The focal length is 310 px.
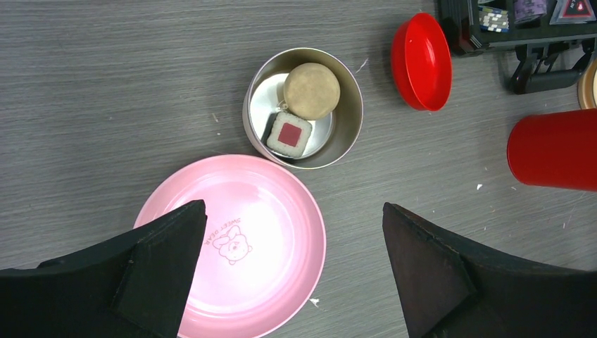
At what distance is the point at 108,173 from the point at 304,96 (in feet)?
0.696

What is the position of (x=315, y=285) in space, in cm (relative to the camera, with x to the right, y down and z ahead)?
(2.0, 12.8, 33.8)

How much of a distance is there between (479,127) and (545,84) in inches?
4.55

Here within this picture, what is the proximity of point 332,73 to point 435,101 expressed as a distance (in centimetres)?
15.4

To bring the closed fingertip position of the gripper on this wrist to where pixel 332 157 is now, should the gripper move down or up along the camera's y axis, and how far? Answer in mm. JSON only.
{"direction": "up", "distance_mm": 32}

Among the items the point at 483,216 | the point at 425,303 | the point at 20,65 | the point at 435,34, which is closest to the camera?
the point at 425,303

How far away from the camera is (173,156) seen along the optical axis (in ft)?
1.041

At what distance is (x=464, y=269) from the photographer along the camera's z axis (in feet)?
0.249

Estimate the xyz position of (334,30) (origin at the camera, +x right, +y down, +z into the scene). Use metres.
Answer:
(0.042, -0.166, 0.358)

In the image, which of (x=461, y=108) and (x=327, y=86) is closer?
(x=327, y=86)

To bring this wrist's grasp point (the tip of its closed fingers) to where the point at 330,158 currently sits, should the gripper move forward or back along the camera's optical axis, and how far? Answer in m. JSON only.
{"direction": "forward", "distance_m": 0.172}

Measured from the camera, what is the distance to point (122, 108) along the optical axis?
0.302 m

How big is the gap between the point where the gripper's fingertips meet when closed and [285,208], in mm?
197

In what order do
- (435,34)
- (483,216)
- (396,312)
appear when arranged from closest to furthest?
1. (435,34)
2. (396,312)
3. (483,216)

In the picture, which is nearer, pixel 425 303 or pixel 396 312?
pixel 425 303

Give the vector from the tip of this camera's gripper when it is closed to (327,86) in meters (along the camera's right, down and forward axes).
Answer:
(0.032, -0.103, 0.158)

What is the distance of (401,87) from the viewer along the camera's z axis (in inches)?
13.16

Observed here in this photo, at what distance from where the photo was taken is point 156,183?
1.032 feet

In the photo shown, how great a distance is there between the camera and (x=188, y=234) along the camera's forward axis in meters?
0.125

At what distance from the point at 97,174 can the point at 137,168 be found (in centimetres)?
3.7

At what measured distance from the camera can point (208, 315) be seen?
32.5cm

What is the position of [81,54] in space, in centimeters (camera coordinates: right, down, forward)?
(-20.9, -11.2, 29.0)

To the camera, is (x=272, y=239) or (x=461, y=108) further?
(x=461, y=108)

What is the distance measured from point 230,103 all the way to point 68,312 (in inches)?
11.40

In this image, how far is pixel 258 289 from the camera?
0.345 metres

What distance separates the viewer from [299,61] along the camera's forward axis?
30.9 centimetres

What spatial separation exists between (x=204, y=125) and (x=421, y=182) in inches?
11.10
